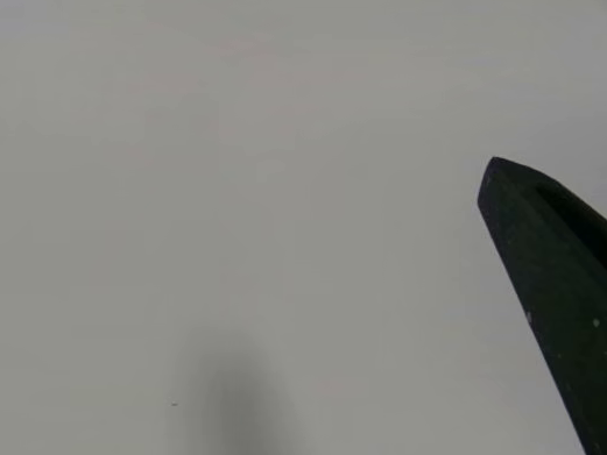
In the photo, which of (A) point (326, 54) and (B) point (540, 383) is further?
(A) point (326, 54)

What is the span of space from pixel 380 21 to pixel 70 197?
0.151 metres

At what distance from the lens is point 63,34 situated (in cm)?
30.5

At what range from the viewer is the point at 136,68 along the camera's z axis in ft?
0.952

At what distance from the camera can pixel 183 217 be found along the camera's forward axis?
0.239 metres

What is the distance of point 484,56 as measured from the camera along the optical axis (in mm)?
303

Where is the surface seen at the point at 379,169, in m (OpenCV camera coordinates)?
(0.024, -0.019, 0.259)

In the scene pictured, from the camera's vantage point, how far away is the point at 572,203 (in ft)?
0.378

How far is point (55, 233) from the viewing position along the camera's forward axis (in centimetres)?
23.1

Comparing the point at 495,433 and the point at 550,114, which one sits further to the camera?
the point at 550,114

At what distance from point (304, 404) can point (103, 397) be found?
52 mm

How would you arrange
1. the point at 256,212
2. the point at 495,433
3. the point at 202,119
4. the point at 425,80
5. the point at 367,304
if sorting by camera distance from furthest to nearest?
the point at 425,80, the point at 202,119, the point at 256,212, the point at 367,304, the point at 495,433

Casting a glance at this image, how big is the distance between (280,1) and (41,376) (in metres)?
0.198

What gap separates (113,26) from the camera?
1.015ft

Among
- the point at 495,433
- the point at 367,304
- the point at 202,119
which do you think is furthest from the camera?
the point at 202,119

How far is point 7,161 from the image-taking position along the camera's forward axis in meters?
0.252

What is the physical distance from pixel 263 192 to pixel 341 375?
70mm

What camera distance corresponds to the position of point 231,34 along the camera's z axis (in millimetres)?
308

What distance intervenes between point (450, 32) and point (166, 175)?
13.5cm

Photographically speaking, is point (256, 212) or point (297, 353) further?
point (256, 212)

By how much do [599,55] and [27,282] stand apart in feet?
0.743

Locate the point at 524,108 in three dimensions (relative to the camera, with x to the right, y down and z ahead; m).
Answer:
(0.075, -0.042, 0.283)

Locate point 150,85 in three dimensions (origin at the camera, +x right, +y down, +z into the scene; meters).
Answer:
(-0.059, -0.055, 0.284)
